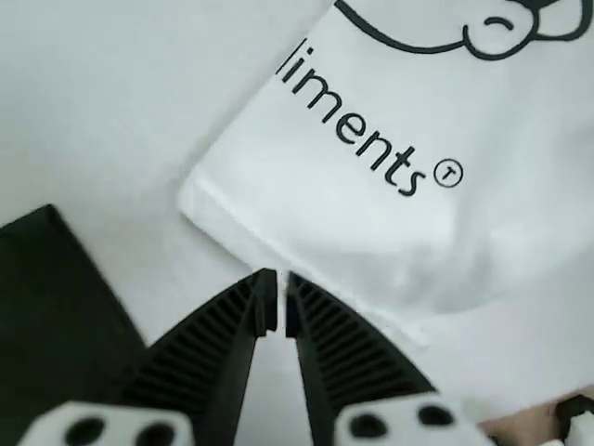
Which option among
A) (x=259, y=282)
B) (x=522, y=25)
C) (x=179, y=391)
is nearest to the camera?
(x=179, y=391)

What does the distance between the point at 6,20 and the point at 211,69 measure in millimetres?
102

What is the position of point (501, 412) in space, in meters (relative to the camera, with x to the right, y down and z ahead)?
(0.110, 0.101, 0.225)

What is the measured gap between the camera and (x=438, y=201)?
0.645 ft

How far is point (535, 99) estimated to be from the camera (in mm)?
181

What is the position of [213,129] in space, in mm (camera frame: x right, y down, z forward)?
(-39, -44, 199)

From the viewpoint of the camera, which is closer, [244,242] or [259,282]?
[259,282]

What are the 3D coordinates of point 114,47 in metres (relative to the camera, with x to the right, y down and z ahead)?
(-0.084, -0.081, 0.195)

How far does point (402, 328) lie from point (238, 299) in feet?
0.414

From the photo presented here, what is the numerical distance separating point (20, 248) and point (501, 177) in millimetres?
239

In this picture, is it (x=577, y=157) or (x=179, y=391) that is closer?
(x=179, y=391)

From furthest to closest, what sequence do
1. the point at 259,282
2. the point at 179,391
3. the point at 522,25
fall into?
1. the point at 522,25
2. the point at 259,282
3. the point at 179,391

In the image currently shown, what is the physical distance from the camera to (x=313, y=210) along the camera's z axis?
0.204 meters

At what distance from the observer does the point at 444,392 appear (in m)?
0.225

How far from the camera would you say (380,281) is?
0.691 ft

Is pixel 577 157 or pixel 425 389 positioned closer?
pixel 425 389

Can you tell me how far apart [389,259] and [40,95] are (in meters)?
0.188

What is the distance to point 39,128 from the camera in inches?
8.21

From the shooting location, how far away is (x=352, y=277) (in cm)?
21.1

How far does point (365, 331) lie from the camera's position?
102mm

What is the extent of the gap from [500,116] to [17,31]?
0.227 metres

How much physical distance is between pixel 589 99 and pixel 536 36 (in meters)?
0.036

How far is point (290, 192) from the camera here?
20.3 cm
